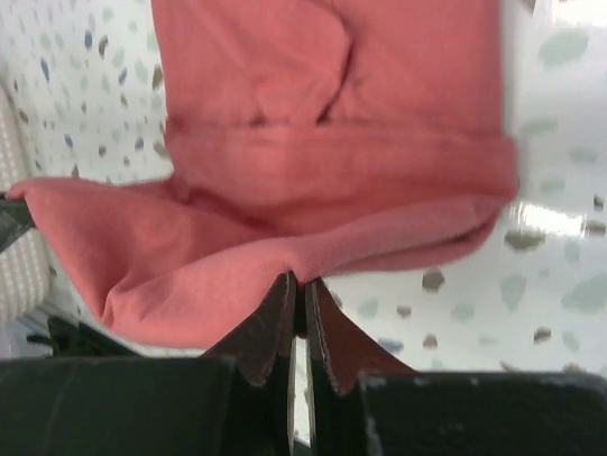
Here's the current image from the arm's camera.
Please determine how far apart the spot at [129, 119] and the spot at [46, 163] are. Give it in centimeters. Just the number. 17.8
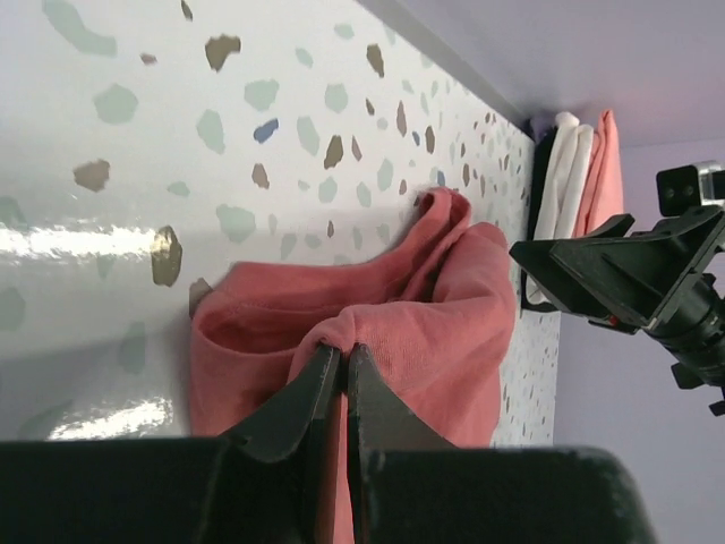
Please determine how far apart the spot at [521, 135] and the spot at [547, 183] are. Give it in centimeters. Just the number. 6.4
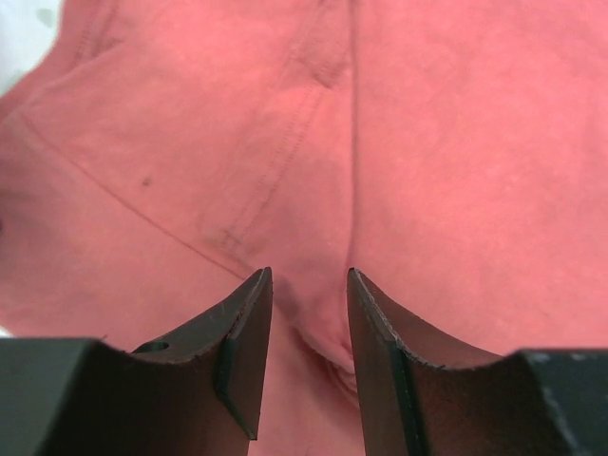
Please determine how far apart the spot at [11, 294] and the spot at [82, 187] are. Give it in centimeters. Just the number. 7.0
